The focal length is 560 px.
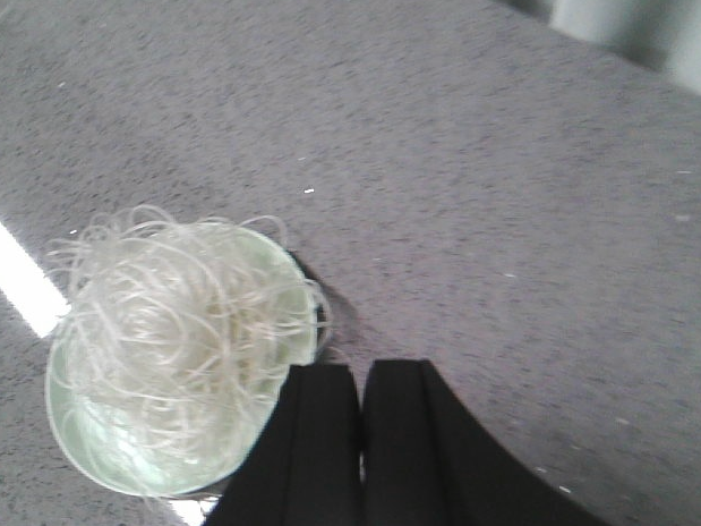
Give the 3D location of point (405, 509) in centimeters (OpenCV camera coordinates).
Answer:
(0.7, 3.2, 7.4)

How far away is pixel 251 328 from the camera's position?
0.348 metres

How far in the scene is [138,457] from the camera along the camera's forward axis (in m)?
0.355

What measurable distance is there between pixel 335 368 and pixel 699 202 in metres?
0.363

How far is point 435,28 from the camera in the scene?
18.95 inches

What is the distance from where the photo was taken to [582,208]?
38.7 cm

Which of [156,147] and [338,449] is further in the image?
[156,147]

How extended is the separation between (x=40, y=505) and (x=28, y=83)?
1.260 ft

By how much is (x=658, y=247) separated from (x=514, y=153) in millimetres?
116

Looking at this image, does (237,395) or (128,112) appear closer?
(237,395)

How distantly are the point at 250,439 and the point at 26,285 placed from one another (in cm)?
22.9

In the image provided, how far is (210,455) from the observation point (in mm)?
347

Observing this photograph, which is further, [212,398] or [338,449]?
[212,398]

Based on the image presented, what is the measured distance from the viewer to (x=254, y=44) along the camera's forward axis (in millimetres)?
508

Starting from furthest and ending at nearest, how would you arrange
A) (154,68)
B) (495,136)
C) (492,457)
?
(154,68)
(495,136)
(492,457)

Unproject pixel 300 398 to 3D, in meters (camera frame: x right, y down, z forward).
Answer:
(-0.009, 0.023, 0.096)

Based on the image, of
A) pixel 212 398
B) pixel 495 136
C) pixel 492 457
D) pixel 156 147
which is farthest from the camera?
pixel 156 147

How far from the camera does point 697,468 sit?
30.9cm

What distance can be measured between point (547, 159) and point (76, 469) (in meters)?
0.385

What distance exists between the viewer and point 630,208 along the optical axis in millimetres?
382

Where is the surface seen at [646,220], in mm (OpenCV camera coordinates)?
(197, -28, 376)

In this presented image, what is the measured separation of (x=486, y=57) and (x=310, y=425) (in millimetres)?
435

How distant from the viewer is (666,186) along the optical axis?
0.385 m
